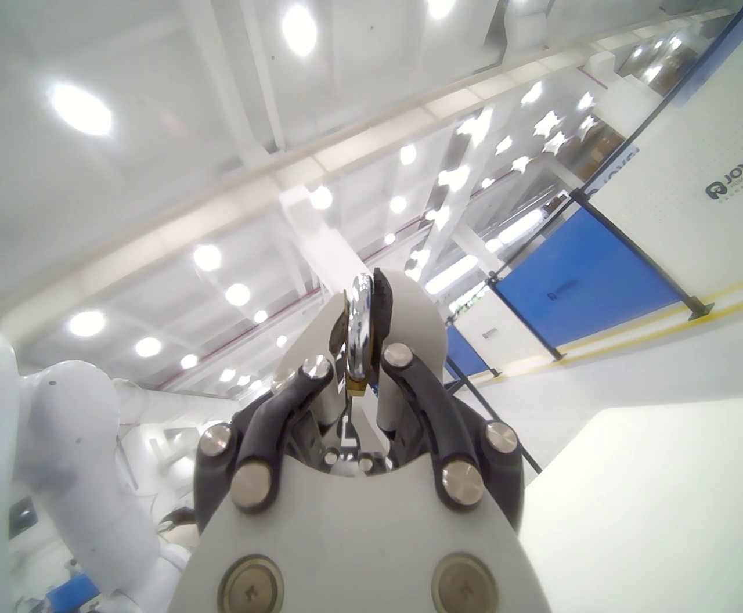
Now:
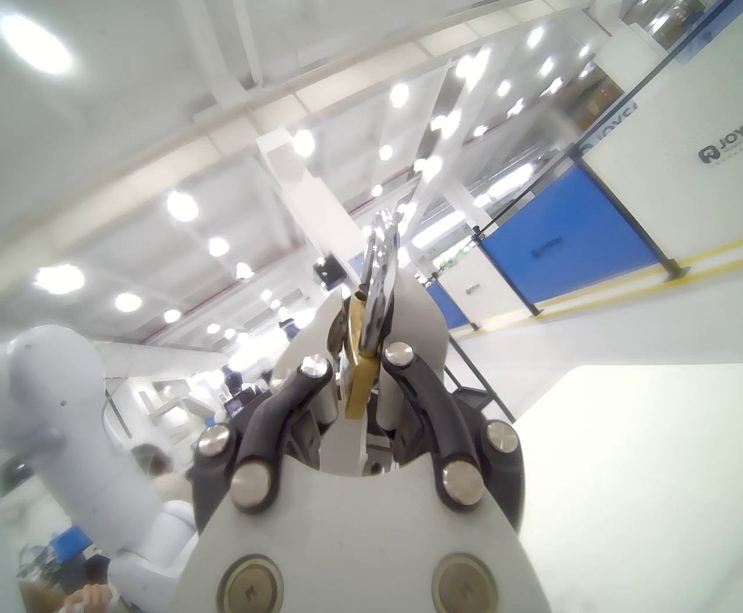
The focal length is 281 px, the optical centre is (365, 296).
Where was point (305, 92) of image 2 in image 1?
[323, 154]
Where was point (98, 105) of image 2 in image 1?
[137, 166]
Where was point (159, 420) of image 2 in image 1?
[167, 471]
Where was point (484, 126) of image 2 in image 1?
[491, 178]
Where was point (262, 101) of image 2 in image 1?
[283, 163]
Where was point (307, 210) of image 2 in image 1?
[323, 258]
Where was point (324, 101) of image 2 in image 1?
[340, 161]
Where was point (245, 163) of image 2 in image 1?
[267, 218]
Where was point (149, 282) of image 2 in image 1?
[170, 328]
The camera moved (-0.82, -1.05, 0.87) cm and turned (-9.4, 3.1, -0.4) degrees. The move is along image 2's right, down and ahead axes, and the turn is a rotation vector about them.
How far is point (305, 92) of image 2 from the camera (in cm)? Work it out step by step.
In image 1: (323, 154)
Lens distortion: small
Corrected for the turn = (323, 154) rotated by (9.4, -3.1, 0.4) degrees = (303, 88)
Shift in y = 88 - 92 = -4 px, too small to triangulate
Depth ≈ 291.5 cm
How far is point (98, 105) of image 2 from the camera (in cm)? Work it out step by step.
In image 1: (137, 166)
Lens distortion: too large to triangulate
Depth ≈ 233.2 cm
